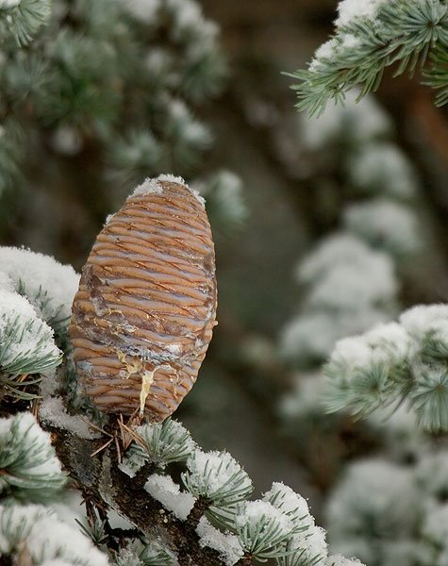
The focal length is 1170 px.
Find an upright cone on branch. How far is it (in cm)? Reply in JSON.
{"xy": [147, 302], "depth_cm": 39.6}
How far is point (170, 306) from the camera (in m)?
0.40
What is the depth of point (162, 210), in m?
0.41
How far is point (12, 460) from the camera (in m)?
0.34
